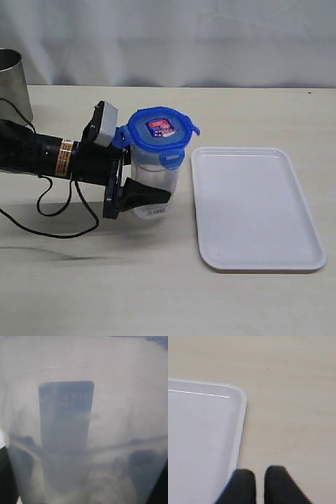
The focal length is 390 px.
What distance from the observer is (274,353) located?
594mm

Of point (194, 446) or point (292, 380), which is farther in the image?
point (292, 380)

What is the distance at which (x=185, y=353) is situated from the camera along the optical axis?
0.571m

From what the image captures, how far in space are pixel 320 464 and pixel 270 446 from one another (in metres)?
0.056

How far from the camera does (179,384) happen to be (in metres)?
0.495

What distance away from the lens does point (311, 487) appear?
37.8cm

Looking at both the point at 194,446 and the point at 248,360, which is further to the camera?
the point at 248,360

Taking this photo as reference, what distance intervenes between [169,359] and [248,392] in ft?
0.446

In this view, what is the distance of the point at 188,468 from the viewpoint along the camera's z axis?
38.4cm

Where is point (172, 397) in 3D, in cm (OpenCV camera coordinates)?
(-9.8, -2.7, 47.7)

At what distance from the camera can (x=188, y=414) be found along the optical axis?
45.3cm

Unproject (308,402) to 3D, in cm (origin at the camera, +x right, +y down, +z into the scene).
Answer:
(7.2, -2.2, 49.4)

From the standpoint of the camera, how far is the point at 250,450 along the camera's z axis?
1.352 feet

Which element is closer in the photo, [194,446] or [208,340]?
[194,446]

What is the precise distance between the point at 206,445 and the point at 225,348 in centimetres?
22.4

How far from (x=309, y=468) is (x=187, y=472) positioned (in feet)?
0.404

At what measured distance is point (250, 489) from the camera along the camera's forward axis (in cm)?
10.0

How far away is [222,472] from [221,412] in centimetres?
9.9

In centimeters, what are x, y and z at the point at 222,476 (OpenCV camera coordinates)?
(-2.9, 5.4, 38.0)

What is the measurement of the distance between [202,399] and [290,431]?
0.388 feet

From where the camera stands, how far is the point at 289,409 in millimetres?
478
